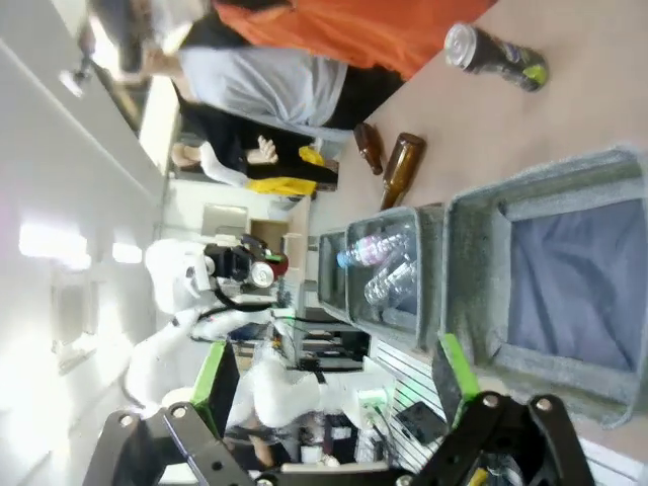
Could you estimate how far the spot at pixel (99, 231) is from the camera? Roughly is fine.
3.2 m

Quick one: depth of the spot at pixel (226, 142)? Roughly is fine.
1.2 m

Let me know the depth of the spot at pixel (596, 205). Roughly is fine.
0.3 m

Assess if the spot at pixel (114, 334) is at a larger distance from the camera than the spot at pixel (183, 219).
no

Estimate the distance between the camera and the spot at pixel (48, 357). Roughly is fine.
2.1 m

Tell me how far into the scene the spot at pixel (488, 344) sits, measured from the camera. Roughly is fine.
0.4 m

